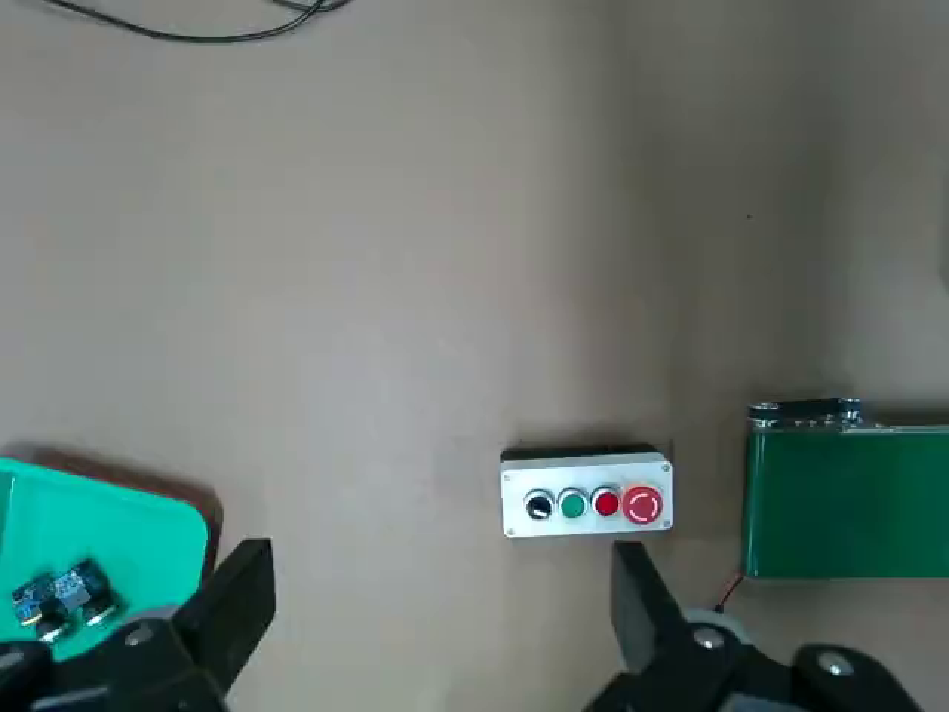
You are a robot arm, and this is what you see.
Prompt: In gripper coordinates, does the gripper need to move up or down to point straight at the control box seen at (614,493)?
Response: down

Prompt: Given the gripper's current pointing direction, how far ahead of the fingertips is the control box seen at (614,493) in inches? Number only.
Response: 15.5

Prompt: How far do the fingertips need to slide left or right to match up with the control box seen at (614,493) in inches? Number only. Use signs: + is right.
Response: +5.3

